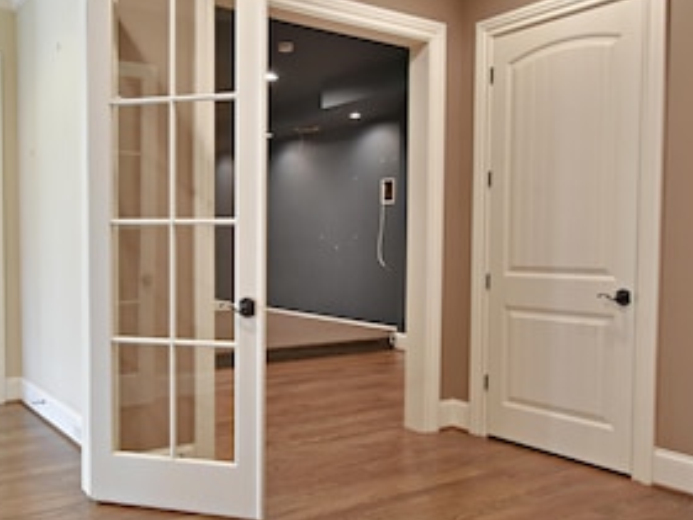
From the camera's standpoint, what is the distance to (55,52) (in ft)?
12.8

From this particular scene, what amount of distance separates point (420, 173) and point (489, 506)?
199 centimetres

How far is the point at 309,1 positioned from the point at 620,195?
1.87 meters

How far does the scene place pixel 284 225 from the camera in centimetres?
961

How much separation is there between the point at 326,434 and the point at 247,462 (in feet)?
4.52

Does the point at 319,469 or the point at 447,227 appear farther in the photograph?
the point at 447,227

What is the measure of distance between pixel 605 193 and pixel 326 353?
3.82m

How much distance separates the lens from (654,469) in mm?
3362

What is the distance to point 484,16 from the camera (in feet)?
13.6

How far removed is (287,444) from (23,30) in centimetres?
339

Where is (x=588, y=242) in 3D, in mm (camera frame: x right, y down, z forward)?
(1231, -83, 3623)

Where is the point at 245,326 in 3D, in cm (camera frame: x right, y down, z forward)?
(-43, 28, 271)

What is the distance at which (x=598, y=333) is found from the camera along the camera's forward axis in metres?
3.59

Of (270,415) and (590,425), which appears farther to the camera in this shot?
(270,415)

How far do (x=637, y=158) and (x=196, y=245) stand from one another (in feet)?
7.14

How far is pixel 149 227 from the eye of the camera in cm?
289

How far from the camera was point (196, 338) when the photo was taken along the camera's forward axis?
9.58ft

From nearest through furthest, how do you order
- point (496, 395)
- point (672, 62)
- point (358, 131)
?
1. point (672, 62)
2. point (496, 395)
3. point (358, 131)

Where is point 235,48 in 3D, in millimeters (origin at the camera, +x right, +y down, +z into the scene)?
(-475, -873, 2731)

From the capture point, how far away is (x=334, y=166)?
8773 millimetres

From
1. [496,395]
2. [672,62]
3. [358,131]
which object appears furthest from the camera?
[358,131]

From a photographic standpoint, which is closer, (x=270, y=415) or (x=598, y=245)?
(x=598, y=245)

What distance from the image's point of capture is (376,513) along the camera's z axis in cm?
289
